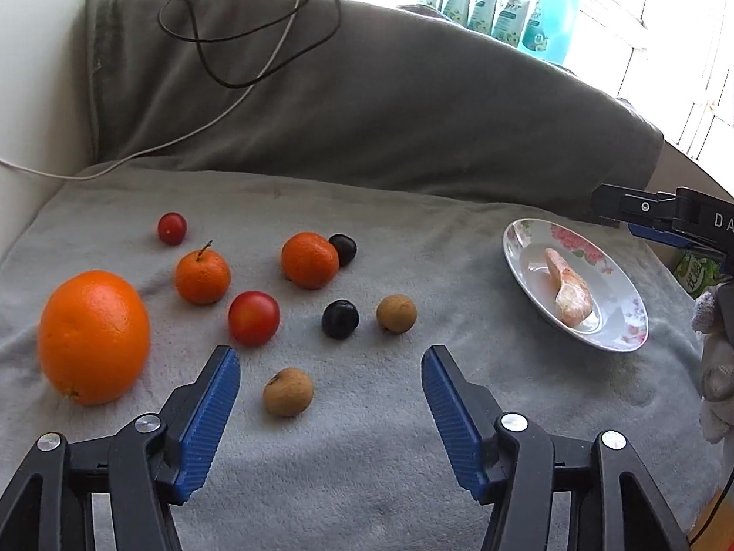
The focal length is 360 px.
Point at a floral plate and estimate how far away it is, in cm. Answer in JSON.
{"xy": [617, 325], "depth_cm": 26.2}
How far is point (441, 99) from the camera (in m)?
0.362
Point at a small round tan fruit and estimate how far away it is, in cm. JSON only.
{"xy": [287, 394], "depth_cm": 17.4}
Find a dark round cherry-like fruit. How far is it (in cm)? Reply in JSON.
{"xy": [343, 242], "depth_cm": 28.2}
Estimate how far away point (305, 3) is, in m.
0.289
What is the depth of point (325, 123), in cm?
36.8
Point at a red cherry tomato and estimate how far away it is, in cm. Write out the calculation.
Position in the image: (251, 314)
Opposite edges: (253, 291), (253, 346)
Apparent span = 346 - 291 = 55 px
Actual span ≈ 3.3 cm
Depth = focal length × actual span / apparent span = 360 × 3.3 / 55 = 21.6 cm
